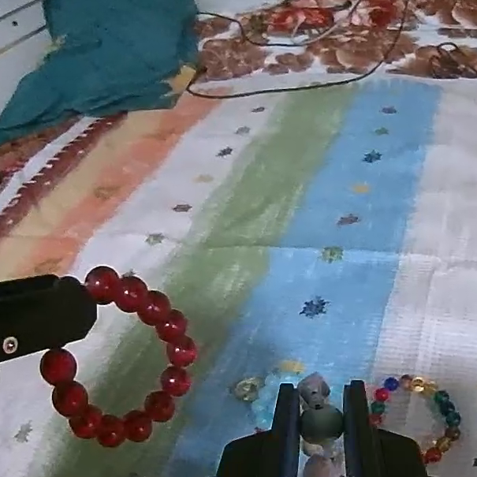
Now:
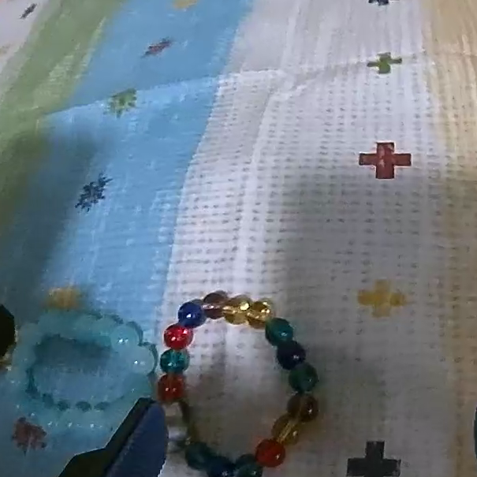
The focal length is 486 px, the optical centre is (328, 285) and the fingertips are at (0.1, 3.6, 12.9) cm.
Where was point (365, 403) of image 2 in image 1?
out of view
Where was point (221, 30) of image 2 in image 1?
[395, 219]
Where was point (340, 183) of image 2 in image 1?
[474, 328]
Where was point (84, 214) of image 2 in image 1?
[308, 320]
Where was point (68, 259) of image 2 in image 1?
[296, 345]
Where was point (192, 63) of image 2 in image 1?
[378, 239]
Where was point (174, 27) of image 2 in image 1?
[357, 207]
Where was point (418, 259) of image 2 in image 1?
out of view
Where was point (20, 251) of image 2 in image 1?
[254, 334]
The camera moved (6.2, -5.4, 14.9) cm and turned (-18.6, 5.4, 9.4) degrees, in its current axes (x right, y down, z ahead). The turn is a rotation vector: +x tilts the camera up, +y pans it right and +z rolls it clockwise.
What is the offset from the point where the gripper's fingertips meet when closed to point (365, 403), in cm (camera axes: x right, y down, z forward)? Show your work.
In image 1: out of view, so can't triangulate
Depth ≈ 15.0 cm
Right of the camera = (x - centre x) * depth / focal length = (365 - 328) * 15.0 / 486 = 1.1 cm
Down from the camera = (y - centre y) * depth / focal length = (403 - 285) * 15.0 / 486 = 3.6 cm
Offset = (right, down, depth) - fingertips = (1.1, 3.6, 15.0) - (0.1, 3.6, 12.9) = (1.0, 0.0, 2.1) cm
If I closed now, would that point be between the fingertips? no
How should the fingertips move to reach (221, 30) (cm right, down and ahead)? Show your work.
In image 1: (395, 219)
Lens distortion: too large to triangulate
Depth ≈ 25.5 cm
Right of the camera ≈ -6.3 cm
Down from the camera ≈ -15.1 cm
Offset = (right, down, depth) - fingertips = (-6.3, -15.1, 25.5) - (0.1, 3.6, 12.9) = (-6.4, -18.7, 12.6) cm
If I closed now, would that point be between the fingertips? no
